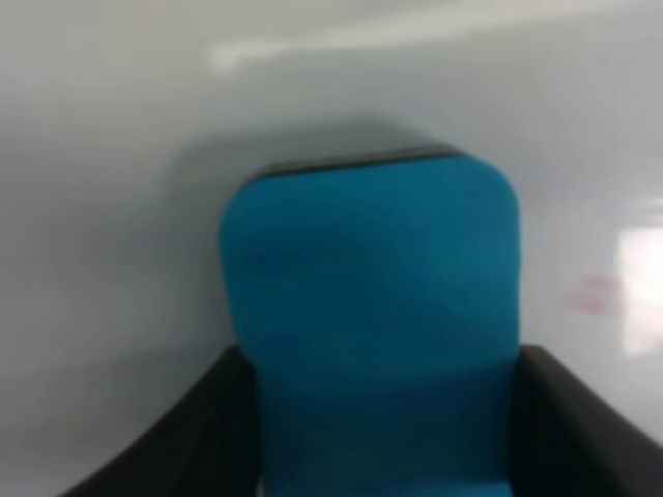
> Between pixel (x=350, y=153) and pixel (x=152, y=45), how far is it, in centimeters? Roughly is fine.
approx 4 centimeters
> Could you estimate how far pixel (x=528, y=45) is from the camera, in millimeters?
Estimated at 116 millimeters.
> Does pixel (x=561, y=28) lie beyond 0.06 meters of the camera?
Yes.
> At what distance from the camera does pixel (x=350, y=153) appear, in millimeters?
That's 119 millimeters.
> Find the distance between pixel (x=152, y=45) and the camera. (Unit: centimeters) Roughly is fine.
Looks like 11 centimeters.
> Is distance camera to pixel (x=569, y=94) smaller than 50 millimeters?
No.
